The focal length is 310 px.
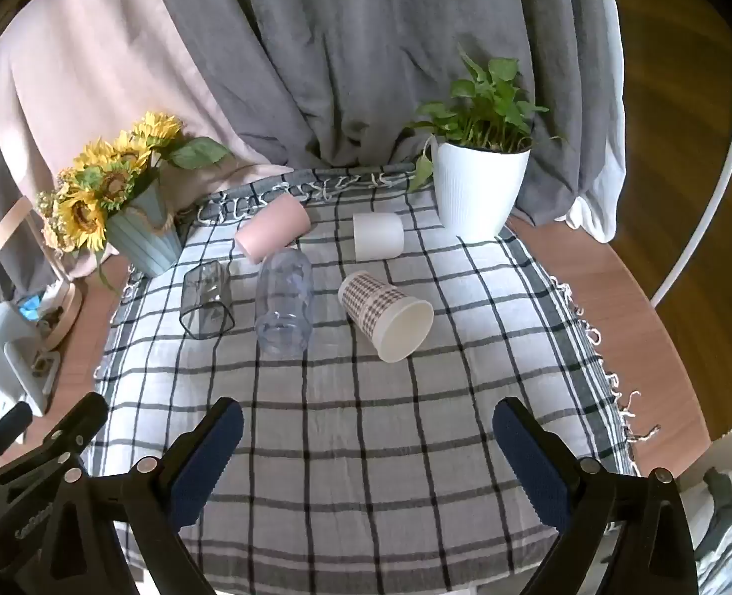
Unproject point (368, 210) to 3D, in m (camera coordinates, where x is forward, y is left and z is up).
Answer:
(0.513, -0.004, 0.149)

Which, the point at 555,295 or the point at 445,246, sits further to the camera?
the point at 445,246

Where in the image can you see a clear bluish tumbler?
(285, 303)

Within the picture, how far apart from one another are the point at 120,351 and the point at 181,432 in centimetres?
20.3

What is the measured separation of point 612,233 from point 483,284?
300 millimetres

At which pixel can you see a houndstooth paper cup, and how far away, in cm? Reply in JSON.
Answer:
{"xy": [385, 313], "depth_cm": 29.0}

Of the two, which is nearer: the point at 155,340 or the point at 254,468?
the point at 254,468

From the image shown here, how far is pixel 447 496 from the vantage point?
9.01 inches

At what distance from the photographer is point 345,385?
31.3cm

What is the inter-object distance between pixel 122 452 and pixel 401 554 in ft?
1.16

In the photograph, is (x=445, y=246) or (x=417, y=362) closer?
(x=417, y=362)

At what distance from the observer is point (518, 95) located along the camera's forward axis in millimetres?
339

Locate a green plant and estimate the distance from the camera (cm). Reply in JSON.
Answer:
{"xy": [480, 188], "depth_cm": 36.5}

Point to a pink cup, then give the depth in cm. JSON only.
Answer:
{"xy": [273, 231], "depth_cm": 42.9}

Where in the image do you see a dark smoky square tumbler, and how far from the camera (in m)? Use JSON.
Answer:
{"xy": [207, 300], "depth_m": 0.338}

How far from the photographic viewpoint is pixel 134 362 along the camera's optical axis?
35.0 cm

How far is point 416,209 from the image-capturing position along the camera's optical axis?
1.647 ft

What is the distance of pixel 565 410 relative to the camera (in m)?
0.26

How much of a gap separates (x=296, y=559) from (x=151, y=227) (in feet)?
1.62

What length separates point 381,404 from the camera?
0.30m

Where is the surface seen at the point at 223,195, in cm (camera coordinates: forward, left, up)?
(52.7, 27.3, 20.0)

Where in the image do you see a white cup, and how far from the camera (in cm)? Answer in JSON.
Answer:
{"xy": [378, 236], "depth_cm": 38.9}

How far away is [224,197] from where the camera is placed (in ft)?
1.74
